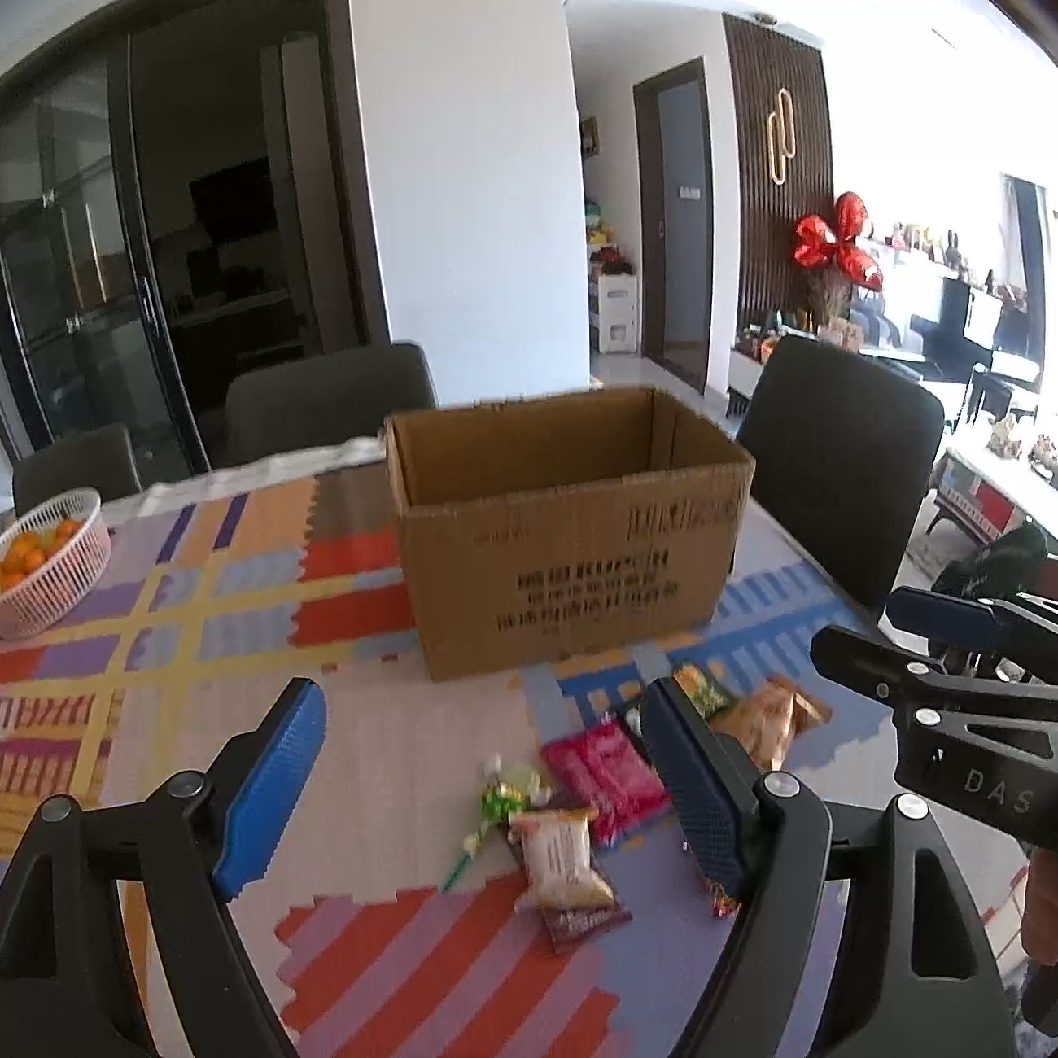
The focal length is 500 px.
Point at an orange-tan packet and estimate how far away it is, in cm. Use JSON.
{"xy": [766, 720], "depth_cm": 26.1}
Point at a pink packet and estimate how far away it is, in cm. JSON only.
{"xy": [603, 773], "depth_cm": 27.0}
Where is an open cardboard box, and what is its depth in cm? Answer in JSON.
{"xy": [562, 529], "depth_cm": 28.3}
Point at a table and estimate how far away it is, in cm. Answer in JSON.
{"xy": [285, 760], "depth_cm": 8.8}
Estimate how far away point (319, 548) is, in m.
0.505
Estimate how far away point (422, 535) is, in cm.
27.1
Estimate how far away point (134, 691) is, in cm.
35.8
